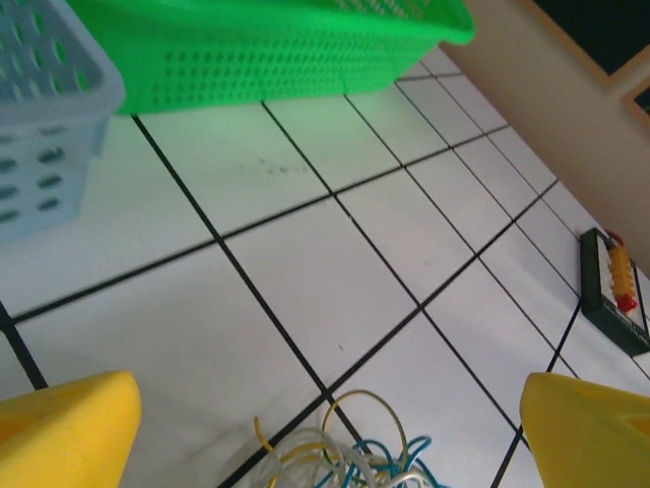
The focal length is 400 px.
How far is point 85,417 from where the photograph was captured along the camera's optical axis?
0.075 metres

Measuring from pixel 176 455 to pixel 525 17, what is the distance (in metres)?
0.671

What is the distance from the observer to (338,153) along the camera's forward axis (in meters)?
0.320

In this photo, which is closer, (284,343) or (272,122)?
(284,343)

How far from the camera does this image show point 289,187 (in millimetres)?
270

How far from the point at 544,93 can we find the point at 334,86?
401mm

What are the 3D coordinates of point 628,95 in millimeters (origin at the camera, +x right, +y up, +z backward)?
(399, 198, -521)

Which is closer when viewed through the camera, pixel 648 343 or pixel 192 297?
pixel 192 297

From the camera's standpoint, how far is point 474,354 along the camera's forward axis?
275 millimetres

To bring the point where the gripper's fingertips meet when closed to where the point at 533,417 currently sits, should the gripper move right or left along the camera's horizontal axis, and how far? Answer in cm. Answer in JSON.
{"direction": "right", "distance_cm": 4.6}

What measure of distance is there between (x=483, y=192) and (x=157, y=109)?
0.315 m

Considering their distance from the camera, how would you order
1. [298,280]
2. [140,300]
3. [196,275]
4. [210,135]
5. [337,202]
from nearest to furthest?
[140,300], [196,275], [298,280], [210,135], [337,202]

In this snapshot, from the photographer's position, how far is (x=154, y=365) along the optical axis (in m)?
0.171

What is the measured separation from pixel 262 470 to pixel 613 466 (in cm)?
14.1

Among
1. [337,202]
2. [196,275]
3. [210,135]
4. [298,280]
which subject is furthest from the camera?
[337,202]

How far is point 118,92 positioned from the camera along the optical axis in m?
0.129

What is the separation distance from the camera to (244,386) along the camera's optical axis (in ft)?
0.608

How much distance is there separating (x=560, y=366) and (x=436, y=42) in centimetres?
28.7

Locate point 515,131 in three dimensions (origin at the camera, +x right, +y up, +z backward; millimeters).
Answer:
(269, 160, -557)

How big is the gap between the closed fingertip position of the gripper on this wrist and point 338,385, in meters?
0.123

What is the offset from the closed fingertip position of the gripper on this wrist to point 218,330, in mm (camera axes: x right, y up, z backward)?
(-52, -7, -100)

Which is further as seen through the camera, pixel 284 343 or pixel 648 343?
pixel 648 343

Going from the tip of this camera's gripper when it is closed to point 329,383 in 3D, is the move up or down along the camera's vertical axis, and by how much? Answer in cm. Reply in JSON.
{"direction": "down", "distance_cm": 3.7}

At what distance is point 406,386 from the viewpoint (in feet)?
0.760

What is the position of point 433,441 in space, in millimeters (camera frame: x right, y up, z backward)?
(61, -108, -221)

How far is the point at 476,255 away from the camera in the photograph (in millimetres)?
341

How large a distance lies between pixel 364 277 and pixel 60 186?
0.567 ft
